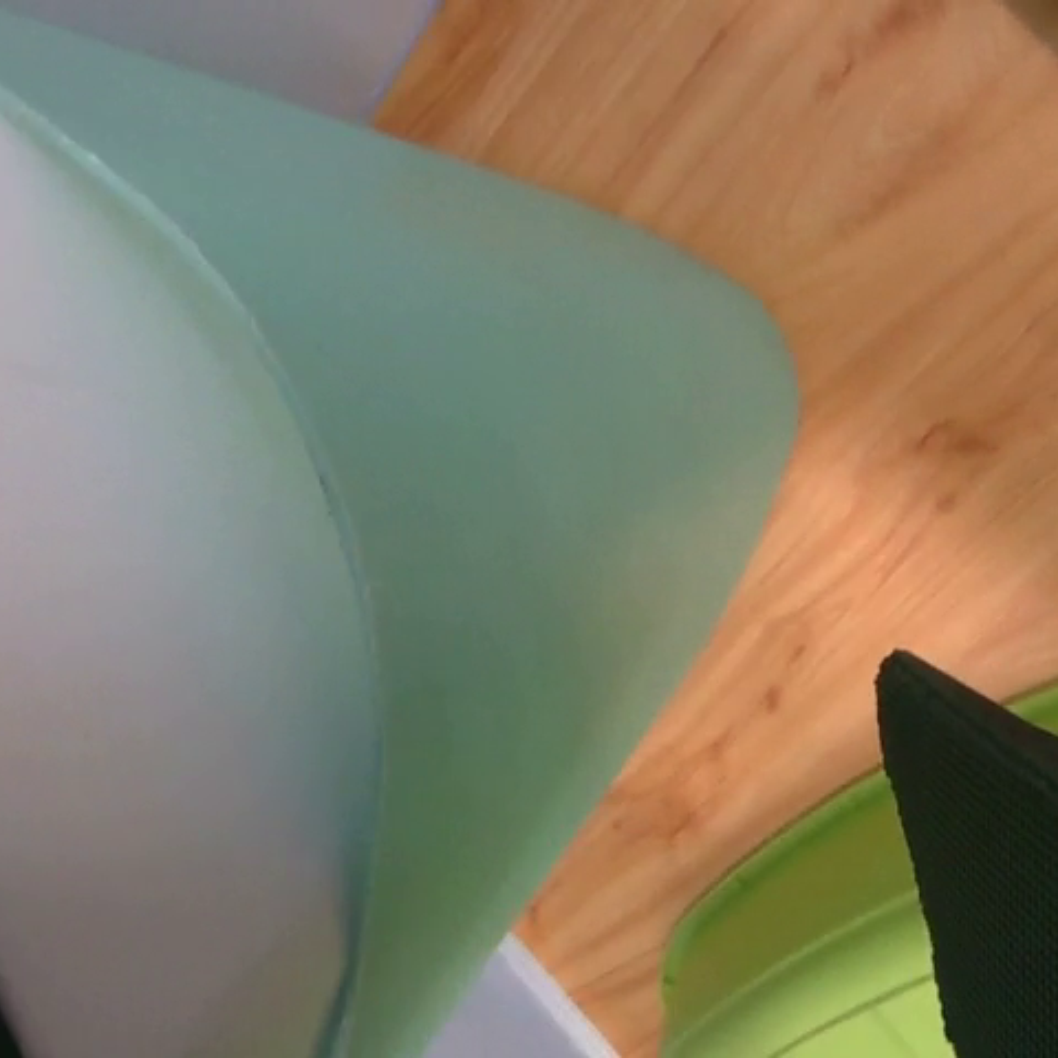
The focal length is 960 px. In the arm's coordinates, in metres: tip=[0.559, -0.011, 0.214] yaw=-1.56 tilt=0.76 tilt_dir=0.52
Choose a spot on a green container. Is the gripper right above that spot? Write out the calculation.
Green container: at (794, 970)
Spot straight below the gripper: (864, 483)
Offset right in the picture ≈ 0.002 m
Offset up in the picture ≈ -0.144 m
Picture right, in the arm's axes = (cos(yaw), sin(yaw)) = (cos(-1.56), sin(-1.56)) = (0.011, -1.000)
Picture up, in the arm's axes = (-sin(yaw), cos(yaw)) = (1.000, 0.011)
Move = offset right · picture right + offset up · picture up = 0.002 · (0.011, -1.000) + (-0.144) · (1.000, 0.011) = (-0.144, -0.004) m
Target = tip + move = (0.559, -0.011) + (-0.144, -0.004) = (0.415, -0.015) m
Length of the move = √((-0.144)² + (-0.004)²) = 0.144 m
Lined up (within 0.02 m)? 0.144 ≥ 0.02, so no
